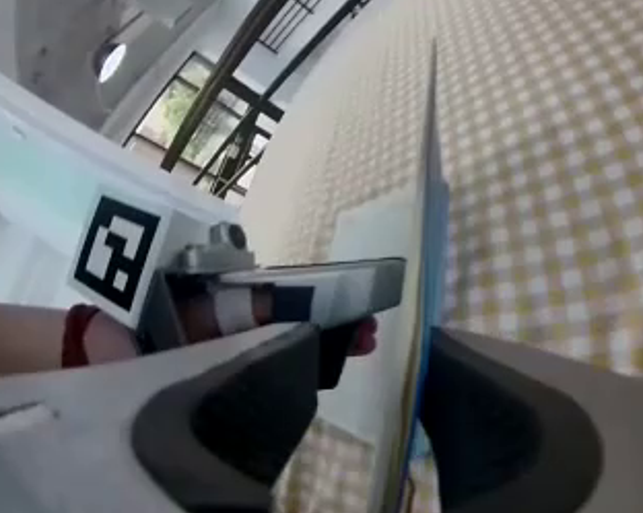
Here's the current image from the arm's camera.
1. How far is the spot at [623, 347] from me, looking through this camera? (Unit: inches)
5.2 inches from the camera.
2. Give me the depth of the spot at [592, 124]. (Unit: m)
Somewhere near 0.166 metres.
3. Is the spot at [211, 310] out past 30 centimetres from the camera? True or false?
false
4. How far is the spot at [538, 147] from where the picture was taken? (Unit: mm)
About 203 millimetres from the camera.
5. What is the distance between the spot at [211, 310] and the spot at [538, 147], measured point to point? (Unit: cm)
The distance is about 26.6 centimetres.
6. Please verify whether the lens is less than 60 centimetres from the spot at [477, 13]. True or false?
true
